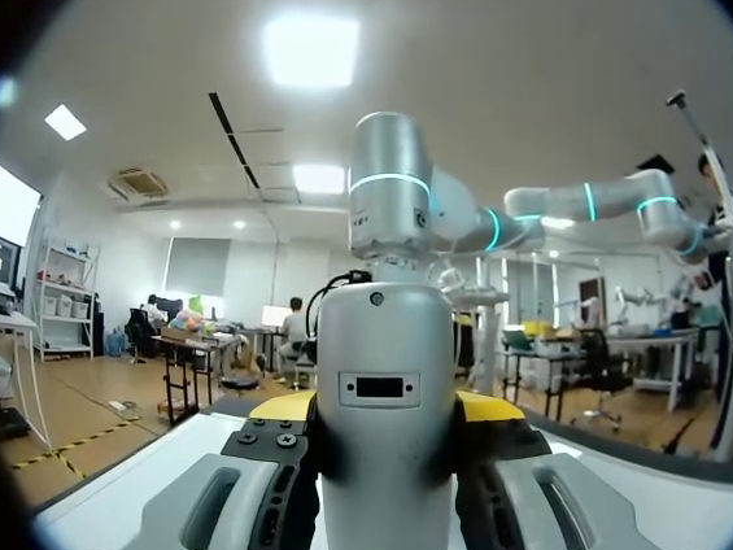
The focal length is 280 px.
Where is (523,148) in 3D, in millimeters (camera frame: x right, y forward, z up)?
(1536, 2207, 1281)

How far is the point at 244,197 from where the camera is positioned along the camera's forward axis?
11.978 feet

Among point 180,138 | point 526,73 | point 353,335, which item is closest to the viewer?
point 353,335

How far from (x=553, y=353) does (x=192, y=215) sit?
511.8cm

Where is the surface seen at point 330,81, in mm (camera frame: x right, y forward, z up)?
(-297, 1619, 1399)

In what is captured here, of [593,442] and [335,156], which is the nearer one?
[593,442]

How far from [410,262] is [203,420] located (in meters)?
0.425

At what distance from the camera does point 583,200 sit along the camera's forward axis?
0.491 m

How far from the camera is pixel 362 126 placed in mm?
321

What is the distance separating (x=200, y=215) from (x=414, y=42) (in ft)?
13.210

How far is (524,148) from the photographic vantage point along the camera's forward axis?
7.235ft

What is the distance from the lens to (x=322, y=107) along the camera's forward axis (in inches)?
77.97

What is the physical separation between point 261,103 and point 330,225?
8.789ft

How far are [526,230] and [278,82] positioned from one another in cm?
195.5

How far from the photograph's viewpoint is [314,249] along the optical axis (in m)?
5.148

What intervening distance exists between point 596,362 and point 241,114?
390.6cm

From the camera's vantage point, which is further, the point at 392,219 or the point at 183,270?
the point at 183,270

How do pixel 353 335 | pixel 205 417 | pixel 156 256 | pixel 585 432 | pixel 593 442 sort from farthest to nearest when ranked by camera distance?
pixel 156 256 → pixel 205 417 → pixel 585 432 → pixel 593 442 → pixel 353 335

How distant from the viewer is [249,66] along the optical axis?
1.451 meters

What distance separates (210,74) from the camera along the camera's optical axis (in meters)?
1.432

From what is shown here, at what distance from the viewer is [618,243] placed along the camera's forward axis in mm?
3684

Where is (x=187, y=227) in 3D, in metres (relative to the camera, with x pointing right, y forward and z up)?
(-3.429, 4.382, 0.893)

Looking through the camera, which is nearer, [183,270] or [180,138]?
[180,138]
